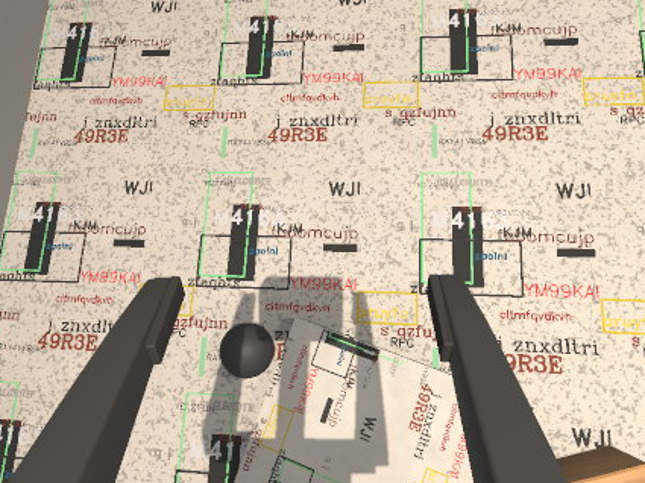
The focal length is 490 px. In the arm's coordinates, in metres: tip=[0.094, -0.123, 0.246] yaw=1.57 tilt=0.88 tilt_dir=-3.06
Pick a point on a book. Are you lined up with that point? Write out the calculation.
Book: pixel (357, 430)
Going straight down, the gripper lands at: (364, 321)
Offset right in the image ≈ -0.005 m
Offset up in the image ≈ -0.079 m
Image right, in the arm's axes = (cos(yaw), sin(yaw)) = (cos(1.57), sin(1.57)) = (0.001, 1.000)
Image up, in the arm's axes = (-sin(yaw), cos(yaw)) = (-1.000, 0.001)
Move = offset right × image right + offset up × image up = -0.005 × (0.001, 1.000) + (-0.079) × (-1.000, 0.001) = (0.079, -0.005) m
Target = tip + move = (0.094, -0.123) + (0.079, -0.005) = (0.173, -0.128) m
Length of the move = √(0.079² + (-0.005)²) = 0.079 m
Lined up (within 0.02 m)? 0.079 ≥ 0.02, so no
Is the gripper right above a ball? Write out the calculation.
Ball: pixel (246, 350)
Going straight down, the gripper lands at: (364, 321)
Offset right in the image ≈ -0.086 m
Offset up in the image ≈ -0.022 m
Image right, in the arm's axes = (cos(yaw), sin(yaw)) = (cos(1.57), sin(1.57)) = (0.001, 1.000)
Image up, in the arm's axes = (-sin(yaw), cos(yaw)) = (-1.000, 0.001)
Move = offset right × image right + offset up × image up = -0.086 × (0.001, 1.000) + (-0.022) × (-1.000, 0.001) = (0.022, -0.086) m
Target = tip + move = (0.094, -0.123) + (0.022, -0.086) = (0.116, -0.209) m
Length of the move = √(0.022² + (-0.086)²) = 0.089 m
Lined up (within 0.02 m)? 0.089 ≥ 0.02, so no
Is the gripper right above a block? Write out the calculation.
Block: pixel (610, 482)
Going straight down, the gripper lands at: (364, 321)
Offset right in the image ≈ 0.156 m
Offset up in the image ≈ -0.102 m
Image right, in the arm's axes = (cos(yaw), sin(yaw)) = (cos(1.57), sin(1.57)) = (0.001, 1.000)
Image up, in the arm's axes = (-sin(yaw), cos(yaw)) = (-1.000, 0.001)
Move = offset right × image right + offset up × image up = 0.156 × (0.001, 1.000) + (-0.102) × (-1.000, 0.001) = (0.102, 0.156) m
Target = tip + move = (0.094, -0.123) + (0.102, 0.156) = (0.196, 0.033) m
Length of the move = √(0.102² + 0.156²) = 0.186 m
Lined up (within 0.02 m)? 0.186 ≥ 0.02, so no
